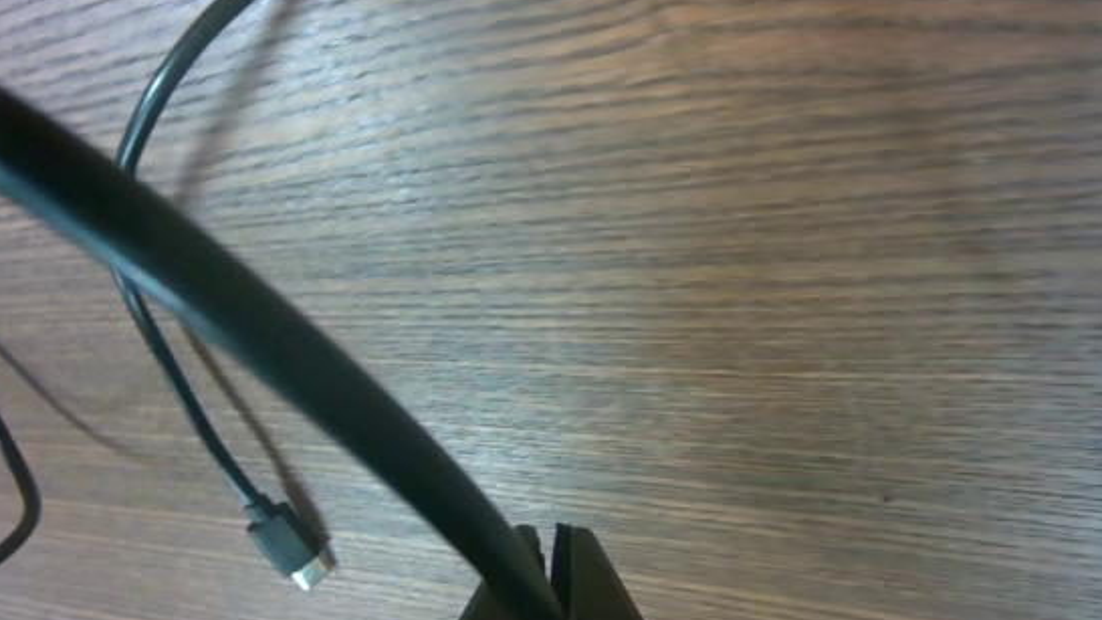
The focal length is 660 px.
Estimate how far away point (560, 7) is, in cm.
9.2
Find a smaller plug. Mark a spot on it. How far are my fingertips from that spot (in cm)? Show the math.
Where the fingertips would meet: at (553, 558), depth ≈ 9.5 cm
Smaller plug: at (289, 544), depth ≈ 15.6 cm
Forward = object depth − fingertip depth = 15.6 − 9.5 = 6.1 cm
Right of the fingertips ≈ -6.3 cm
Down from the fingertips ≈ 1.9 cm
Straight-line distance = √(forward² + right² + down²) = √(6.1² + (-6.3)² + 1.9²) = 9.0 cm
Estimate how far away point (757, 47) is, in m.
0.09
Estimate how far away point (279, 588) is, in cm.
17.4
